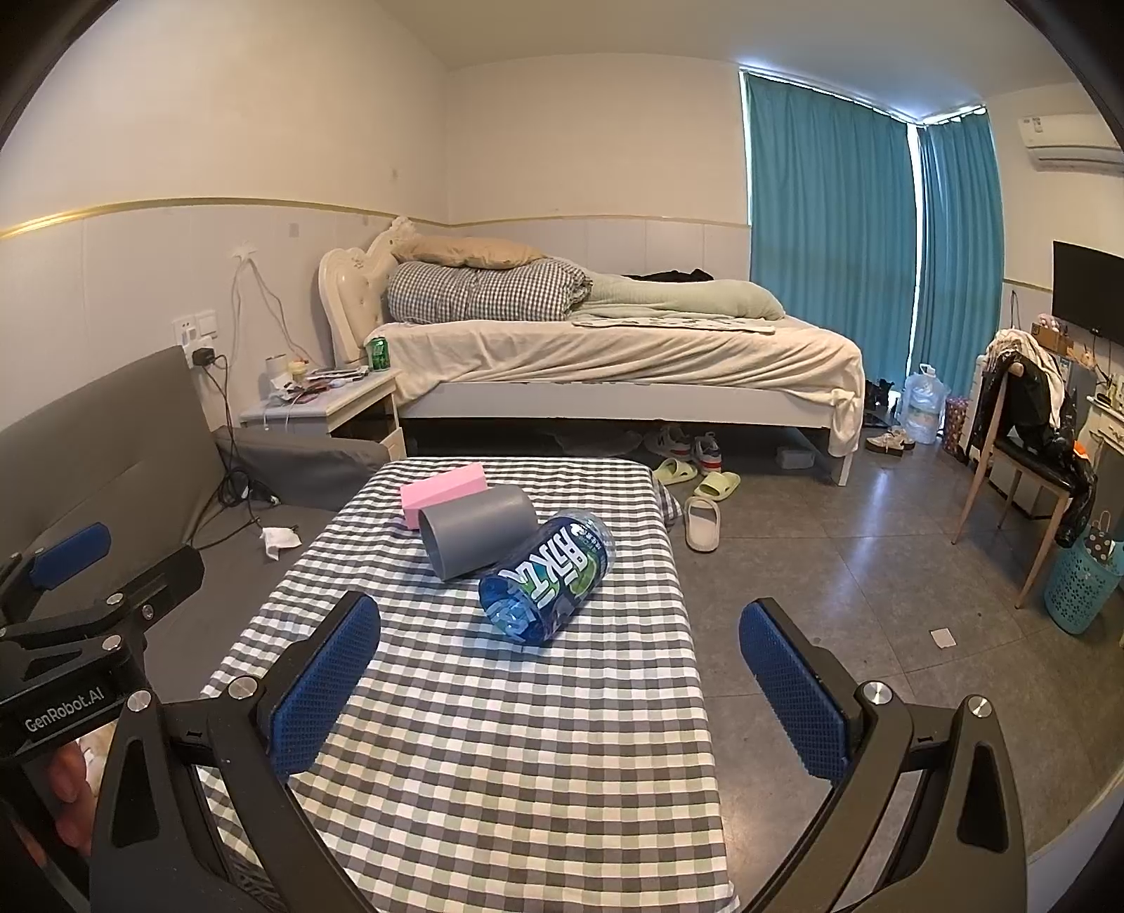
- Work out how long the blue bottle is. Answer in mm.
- 122 millimeters
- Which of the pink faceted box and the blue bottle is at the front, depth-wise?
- the blue bottle
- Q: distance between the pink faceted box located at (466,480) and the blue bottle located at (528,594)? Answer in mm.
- 200 millimeters
